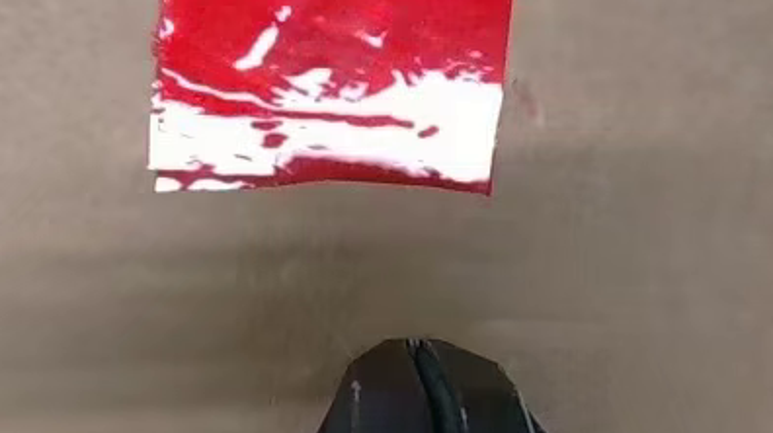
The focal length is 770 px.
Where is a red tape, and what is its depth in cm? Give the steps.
Position in the image: (332, 36)
Endpoints: (156, 32), (503, 68)
Size in the image = √((503 − 156)² + (68 − 32)²) = 349 px
Real size ≈ 4.3 cm
Distance = focal length × real size ÷ size in the image = 770 × 4.3 ÷ 349 = 9.5 cm
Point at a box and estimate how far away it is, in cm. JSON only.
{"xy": [24, 342], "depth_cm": 9.5}
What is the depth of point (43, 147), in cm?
9.4
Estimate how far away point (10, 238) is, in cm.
9.5
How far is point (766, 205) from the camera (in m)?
0.099
